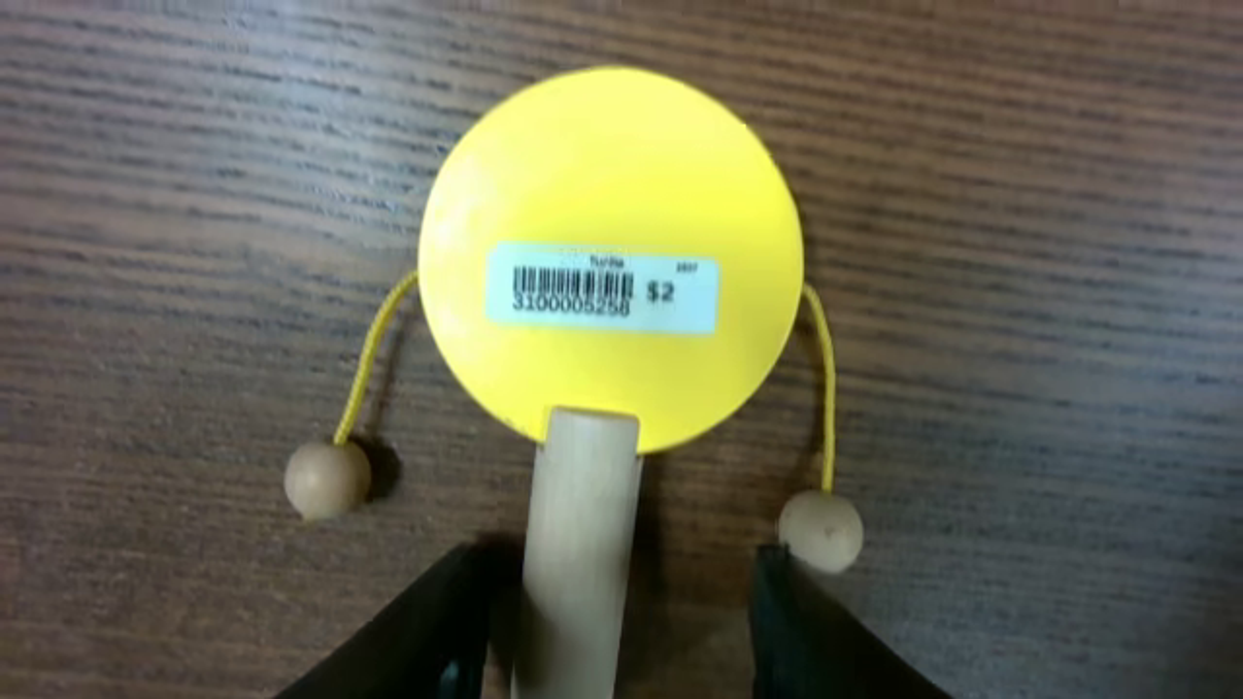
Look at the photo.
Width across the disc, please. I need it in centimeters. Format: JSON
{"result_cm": 5.0}

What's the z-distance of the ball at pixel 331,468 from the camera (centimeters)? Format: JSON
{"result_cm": 8.9}

